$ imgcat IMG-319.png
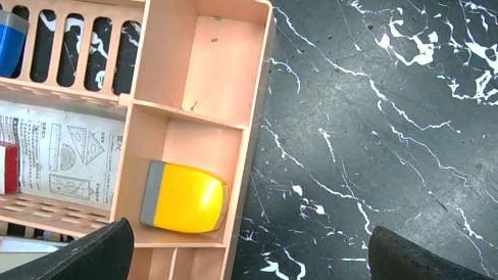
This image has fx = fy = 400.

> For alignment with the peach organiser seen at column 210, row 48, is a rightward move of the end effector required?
No
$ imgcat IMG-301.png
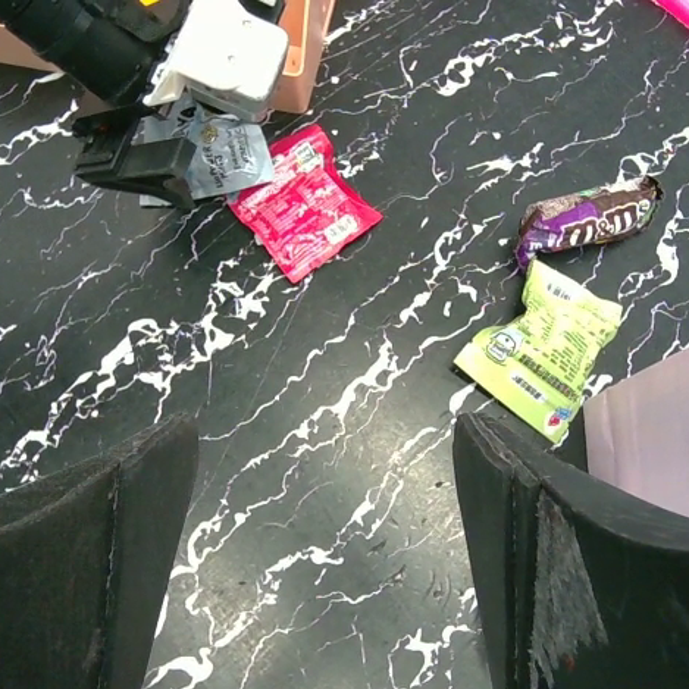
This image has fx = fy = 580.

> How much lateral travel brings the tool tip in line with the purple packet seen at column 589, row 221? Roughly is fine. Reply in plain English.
Probably 7 in to the right.
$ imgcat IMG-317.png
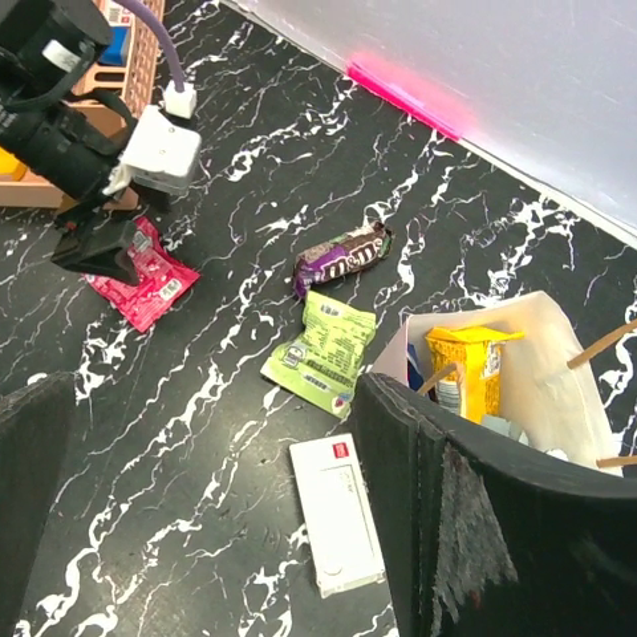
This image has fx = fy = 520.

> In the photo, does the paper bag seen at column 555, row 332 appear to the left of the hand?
No
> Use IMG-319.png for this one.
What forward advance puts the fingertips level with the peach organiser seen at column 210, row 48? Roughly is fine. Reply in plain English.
7 in forward.
